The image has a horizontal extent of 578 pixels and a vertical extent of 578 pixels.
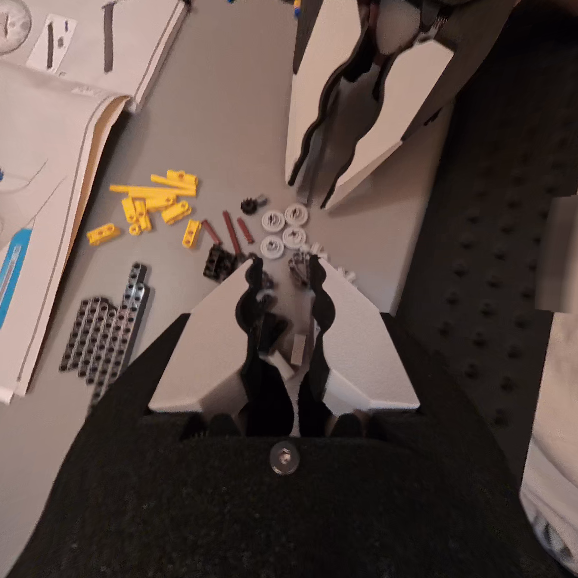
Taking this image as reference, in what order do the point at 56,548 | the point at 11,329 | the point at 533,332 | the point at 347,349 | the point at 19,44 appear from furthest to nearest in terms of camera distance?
the point at 19,44 > the point at 11,329 > the point at 533,332 > the point at 347,349 > the point at 56,548

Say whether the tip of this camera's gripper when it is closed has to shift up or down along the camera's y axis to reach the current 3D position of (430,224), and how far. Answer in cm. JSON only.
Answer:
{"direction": "up", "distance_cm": 3.6}

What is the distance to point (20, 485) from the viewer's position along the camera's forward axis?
0.170 metres

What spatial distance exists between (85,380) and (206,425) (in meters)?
0.178

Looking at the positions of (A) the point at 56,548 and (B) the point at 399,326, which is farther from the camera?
(B) the point at 399,326

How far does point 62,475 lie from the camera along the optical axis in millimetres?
52

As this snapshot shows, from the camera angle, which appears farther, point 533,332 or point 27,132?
point 27,132

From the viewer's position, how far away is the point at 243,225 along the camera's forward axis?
0.194m

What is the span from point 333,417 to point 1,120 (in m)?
0.352

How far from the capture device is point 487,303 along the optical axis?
16.7cm

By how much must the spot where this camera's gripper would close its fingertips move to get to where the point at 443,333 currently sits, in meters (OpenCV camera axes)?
(0.105, 0.045, 0.011)

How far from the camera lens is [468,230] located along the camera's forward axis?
0.176 m

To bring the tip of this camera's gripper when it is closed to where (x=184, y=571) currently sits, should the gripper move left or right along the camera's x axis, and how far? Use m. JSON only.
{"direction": "left", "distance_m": 0.016}

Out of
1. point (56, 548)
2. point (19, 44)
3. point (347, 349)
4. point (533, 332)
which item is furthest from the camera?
point (19, 44)

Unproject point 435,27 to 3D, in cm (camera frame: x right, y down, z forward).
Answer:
(7.5, -13.3, 12.3)

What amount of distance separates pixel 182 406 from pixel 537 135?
291 mm

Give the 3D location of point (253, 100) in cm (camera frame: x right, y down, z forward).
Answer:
(-3.2, -16.8, 21.7)

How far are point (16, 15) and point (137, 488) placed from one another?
41.1 cm

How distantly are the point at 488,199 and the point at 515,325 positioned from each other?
0.302ft

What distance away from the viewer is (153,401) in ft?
0.209

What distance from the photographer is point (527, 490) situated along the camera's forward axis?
0.207m

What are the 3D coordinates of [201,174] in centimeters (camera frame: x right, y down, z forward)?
(-7.4, -9.7, 20.6)

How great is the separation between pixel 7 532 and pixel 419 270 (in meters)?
0.341

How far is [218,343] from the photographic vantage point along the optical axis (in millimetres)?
81

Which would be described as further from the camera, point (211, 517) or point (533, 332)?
point (533, 332)

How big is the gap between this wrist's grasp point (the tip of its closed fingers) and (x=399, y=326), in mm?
81

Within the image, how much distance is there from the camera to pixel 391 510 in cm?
4.3
